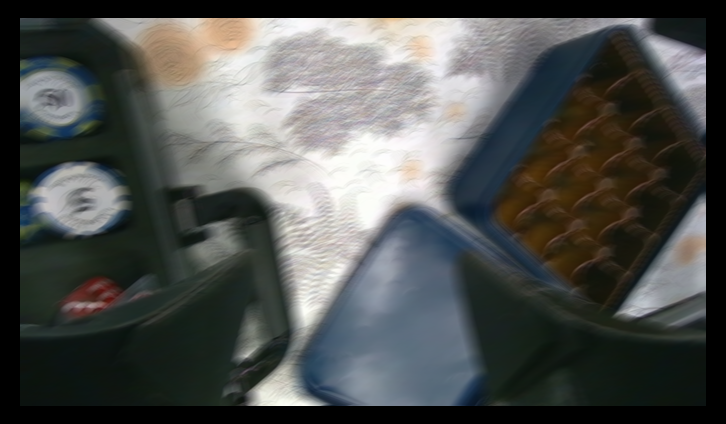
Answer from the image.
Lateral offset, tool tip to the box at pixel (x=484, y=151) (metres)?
0.102 m to the right.

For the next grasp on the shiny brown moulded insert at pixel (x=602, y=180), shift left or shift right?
Right.

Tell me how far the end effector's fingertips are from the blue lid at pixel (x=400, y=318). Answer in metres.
0.181 m.

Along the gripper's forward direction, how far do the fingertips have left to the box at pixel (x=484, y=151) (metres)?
0.144 m.

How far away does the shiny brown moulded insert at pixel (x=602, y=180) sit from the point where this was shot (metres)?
0.293 m.

